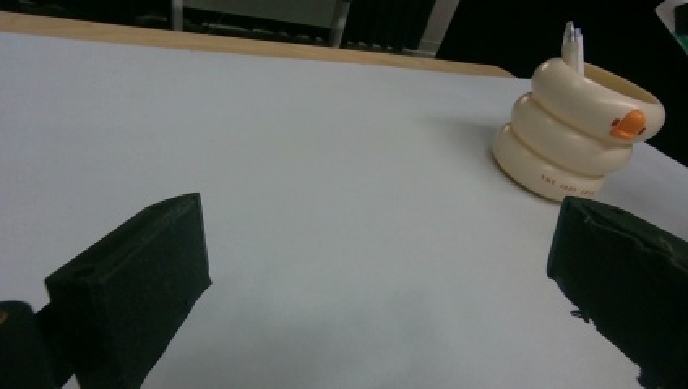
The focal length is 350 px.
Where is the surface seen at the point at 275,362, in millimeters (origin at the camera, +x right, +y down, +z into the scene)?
(-28, 69, 144)

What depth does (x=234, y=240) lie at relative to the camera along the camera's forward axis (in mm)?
183

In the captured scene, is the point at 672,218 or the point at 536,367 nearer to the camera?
the point at 536,367

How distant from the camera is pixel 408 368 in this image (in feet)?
0.52

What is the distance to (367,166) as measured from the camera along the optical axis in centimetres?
27.1

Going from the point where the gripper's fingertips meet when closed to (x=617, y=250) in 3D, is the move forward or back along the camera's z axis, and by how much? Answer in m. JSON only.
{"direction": "back", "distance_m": 0.041}

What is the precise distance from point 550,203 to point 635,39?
0.82m

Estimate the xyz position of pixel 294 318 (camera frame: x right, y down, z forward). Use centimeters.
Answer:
(-2.2, 5.7, 16.1)

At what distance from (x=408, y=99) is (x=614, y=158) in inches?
7.84

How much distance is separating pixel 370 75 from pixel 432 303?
0.30 m

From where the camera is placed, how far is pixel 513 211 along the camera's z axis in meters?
0.28

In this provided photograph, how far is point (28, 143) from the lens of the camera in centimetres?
19.2

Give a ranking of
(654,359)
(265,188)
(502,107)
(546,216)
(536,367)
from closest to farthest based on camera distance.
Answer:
(654,359), (536,367), (265,188), (546,216), (502,107)

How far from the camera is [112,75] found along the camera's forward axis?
0.867 ft

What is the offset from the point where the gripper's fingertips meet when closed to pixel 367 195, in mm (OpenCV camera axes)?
(7, -6, 132)

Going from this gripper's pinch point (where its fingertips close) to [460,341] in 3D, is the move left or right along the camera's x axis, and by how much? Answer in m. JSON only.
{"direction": "right", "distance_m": 0.049}

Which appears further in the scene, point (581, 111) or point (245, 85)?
point (245, 85)

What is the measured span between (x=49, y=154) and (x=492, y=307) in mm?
261

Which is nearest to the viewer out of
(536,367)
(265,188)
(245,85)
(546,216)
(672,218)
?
(536,367)

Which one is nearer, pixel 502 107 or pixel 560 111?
pixel 560 111

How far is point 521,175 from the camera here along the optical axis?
305mm

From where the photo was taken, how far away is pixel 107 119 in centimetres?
22.6

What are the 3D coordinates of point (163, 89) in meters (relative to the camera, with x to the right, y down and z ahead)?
(-0.138, -0.080, 0.269)

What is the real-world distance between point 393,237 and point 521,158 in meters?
0.16

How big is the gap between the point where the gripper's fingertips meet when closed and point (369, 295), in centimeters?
8.4

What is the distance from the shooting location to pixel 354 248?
8.01 inches
